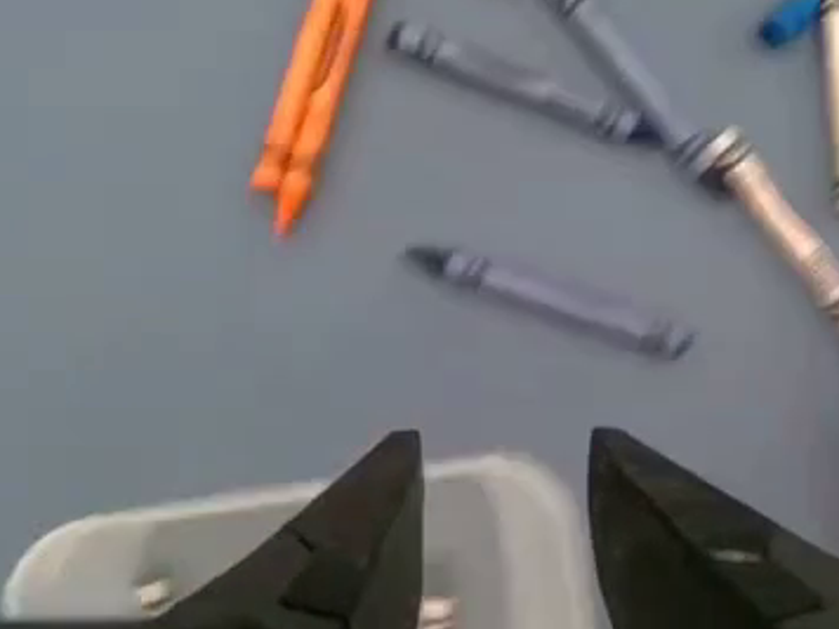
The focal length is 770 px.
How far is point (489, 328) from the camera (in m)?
0.241
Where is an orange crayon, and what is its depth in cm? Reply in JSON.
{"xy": [309, 50], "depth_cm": 23.1}
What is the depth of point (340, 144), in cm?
23.9
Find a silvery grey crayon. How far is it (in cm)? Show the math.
Pixel: (566, 302)
Edges: (413, 246), (690, 347)
Span in pixels = sqrt((690 - 413)^2 + (347 - 246)^2) = 295 px
Physical span ≈ 9.3 cm
Distance from the camera = focal length * physical span / span in pixels = 770 * 9.3 / 295 = 24.3 cm
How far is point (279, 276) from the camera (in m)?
0.237
